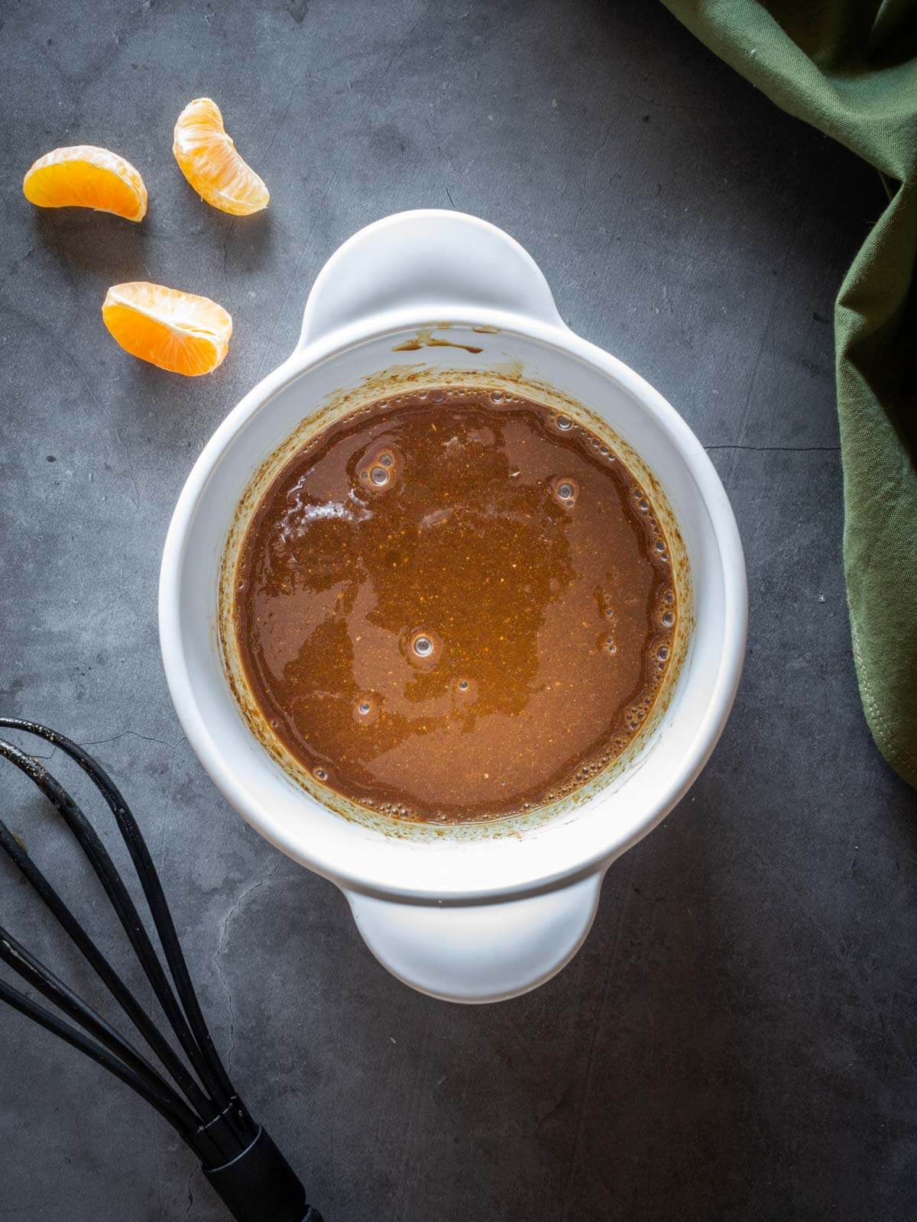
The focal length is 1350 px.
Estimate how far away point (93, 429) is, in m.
0.44
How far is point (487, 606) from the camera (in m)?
0.41
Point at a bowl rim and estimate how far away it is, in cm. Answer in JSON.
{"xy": [697, 474], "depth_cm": 35.7}
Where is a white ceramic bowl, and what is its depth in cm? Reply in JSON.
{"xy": [452, 877], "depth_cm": 37.6}
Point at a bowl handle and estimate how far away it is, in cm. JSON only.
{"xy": [427, 274], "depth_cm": 36.6}
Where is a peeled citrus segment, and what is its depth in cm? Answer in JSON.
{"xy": [168, 327], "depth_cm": 41.6}
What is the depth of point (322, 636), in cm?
41.2
